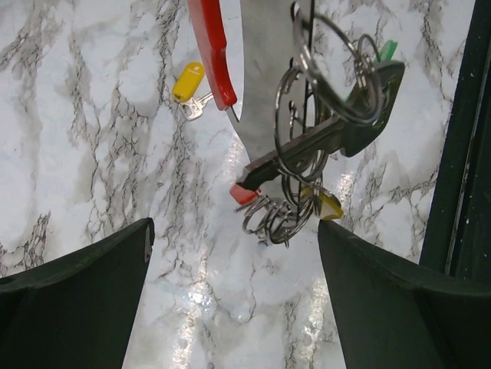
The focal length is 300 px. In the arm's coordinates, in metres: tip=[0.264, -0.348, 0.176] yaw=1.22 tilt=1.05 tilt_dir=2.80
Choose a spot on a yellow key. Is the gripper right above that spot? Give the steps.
Yellow key: at (188, 82)
Going straight down, the gripper lands at: (243, 234)
Offset right in the picture ≈ -0.058 m
Offset up in the picture ≈ 0.160 m
Picture right, in the arm's axes = (cos(yaw), sin(yaw)) = (cos(1.22), sin(1.22)) = (0.344, 0.939)
Picture up, in the arm's axes = (-sin(yaw), cos(yaw)) = (-0.939, 0.344)
Move = offset right · picture right + offset up · picture up = -0.058 · (0.344, 0.939) + 0.160 · (-0.939, 0.344) = (-0.170, 0.001) m
New position = tip + move = (0.264, -0.348) + (-0.170, 0.001) = (0.094, -0.347) m
Length of the move = √((-0.170)² + 0.001²) = 0.170 m
Lined up (within 0.02 m)? 0.170 ≥ 0.02, so no
